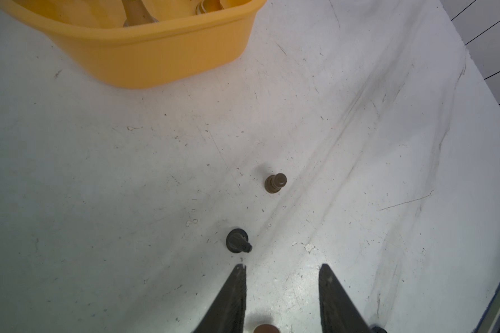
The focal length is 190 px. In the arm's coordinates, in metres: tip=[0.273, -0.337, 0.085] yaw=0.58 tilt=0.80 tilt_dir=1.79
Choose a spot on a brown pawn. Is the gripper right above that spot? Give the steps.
Brown pawn: pixel (275, 182)
Spot straight below the gripper: (250, 252)
Gap right in the image ~ 0.014 m
Gap up in the image ~ 0.052 m
Image right, in the arm's axes = (cos(yaw), sin(yaw)) = (cos(0.58), sin(0.58)) = (0.836, 0.548)
Image up, in the arm's axes = (-sin(yaw), cos(yaw)) = (-0.548, 0.836)
Move = gap right * image right + gap up * image up = 0.014 * (0.836, 0.548) + 0.052 * (-0.548, 0.836) = (-0.017, 0.051) m
Target = tip + move = (0.273, -0.337) + (-0.017, 0.051) = (0.256, -0.286) m
Length of the move = sqrt((-0.017)**2 + 0.051**2) = 0.054 m
Lined up (within 0.02 m)? 0.054 >= 0.02, so no
